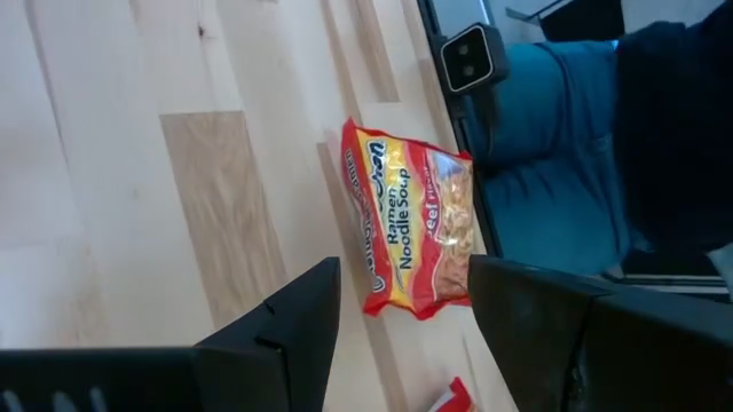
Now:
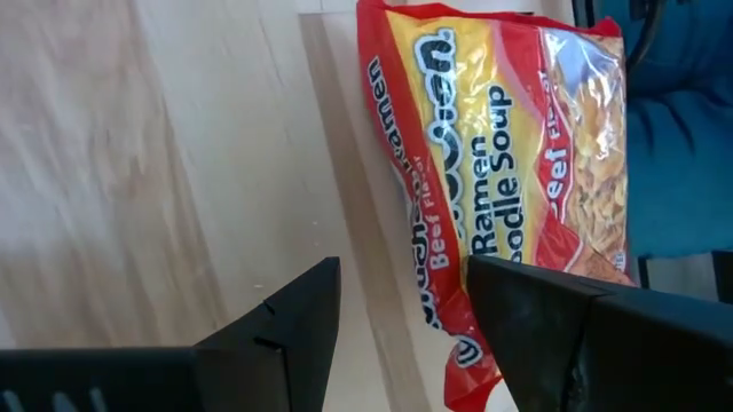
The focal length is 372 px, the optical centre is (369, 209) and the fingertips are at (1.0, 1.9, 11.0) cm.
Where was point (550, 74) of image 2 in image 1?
[431, 169]
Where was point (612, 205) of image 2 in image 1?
[464, 241]
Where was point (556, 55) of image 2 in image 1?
[434, 161]
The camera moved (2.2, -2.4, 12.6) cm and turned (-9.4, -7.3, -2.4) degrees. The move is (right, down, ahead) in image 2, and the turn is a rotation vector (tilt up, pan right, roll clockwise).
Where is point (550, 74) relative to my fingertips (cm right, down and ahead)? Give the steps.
Match in image 1: (431, 169)
Lens distortion: too large to triangulate
Depth ~ 11.9 cm
Right of the camera = (x - centre x) * depth / focal length = (550 - 369) * 11.9 / 372 = 5.8 cm
Down from the camera = (y - centre y) * depth / focal length = (74 - 209) * 11.9 / 372 = -4.3 cm
Offset = (right, down, depth) - fingertips = (5.8, -4.3, 11.9) - (1.0, 1.9, 11.0) = (4.8, -6.2, 0.9) cm
Between the fingers? no
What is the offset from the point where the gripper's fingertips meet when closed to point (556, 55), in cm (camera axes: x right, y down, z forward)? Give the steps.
Match in image 1: (434, 161)
Lens distortion: small
With the camera's turn undone = (434, 161) rotated by (9.4, 7.3, 2.4) degrees = (491, 98)
Disparity in x = 491 - 556 = -65 px
Pixels from centre = 491 - 369 = 122 px
Depth = (focal length * move right - pixels from centre * move ahead) / disparity = (372 * 2.2 - 122 * 12.6) / (-65) = (818.4 - 1537.2) / (-65) = -718.8 / (-65) = 11.1 cm
Right of the camera = (x - centre x) * depth / focal length = (556 - 369) * 11.1 / 372 = 5.6 cm
Down from the camera = (y - centre y) * depth / focal length = (55 - 209) * 11.1 / 372 = -4.6 cm
Offset = (right, down, depth) - fingertips = (5.6, -4.6, 11.1) - (1.0, 1.9, 11.0) = (4.6, -6.5, 0.1) cm
Between the fingers? no
